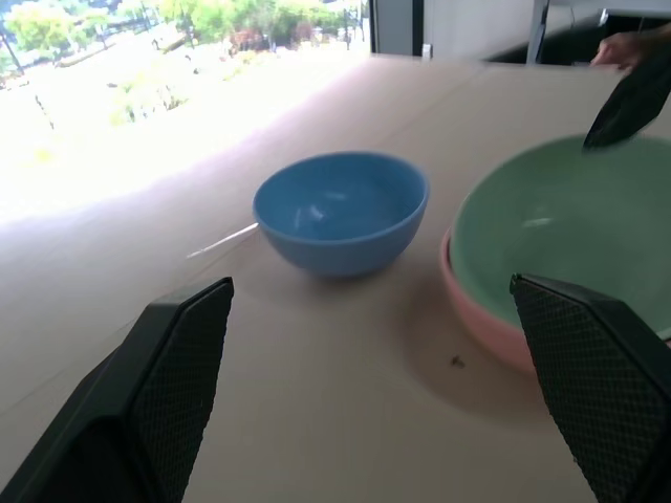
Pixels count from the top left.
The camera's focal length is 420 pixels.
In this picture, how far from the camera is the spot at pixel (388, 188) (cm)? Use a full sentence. Seen from the camera, the spot at pixel (388, 188) lies at a depth of 34.0 cm.
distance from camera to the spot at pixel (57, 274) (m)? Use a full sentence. The spot at pixel (57, 274) has a depth from the camera of 0.390 m.
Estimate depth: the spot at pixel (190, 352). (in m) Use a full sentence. The spot at pixel (190, 352) is at a depth of 0.073 m.
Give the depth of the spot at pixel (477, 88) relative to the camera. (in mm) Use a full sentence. The spot at pixel (477, 88) lies at roughly 604 mm from the camera.
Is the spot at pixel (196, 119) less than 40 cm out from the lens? No.
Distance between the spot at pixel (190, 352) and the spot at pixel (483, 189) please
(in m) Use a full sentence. The real-world distance between the spot at pixel (190, 352) and the spot at pixel (483, 189) is approximately 0.241 m.
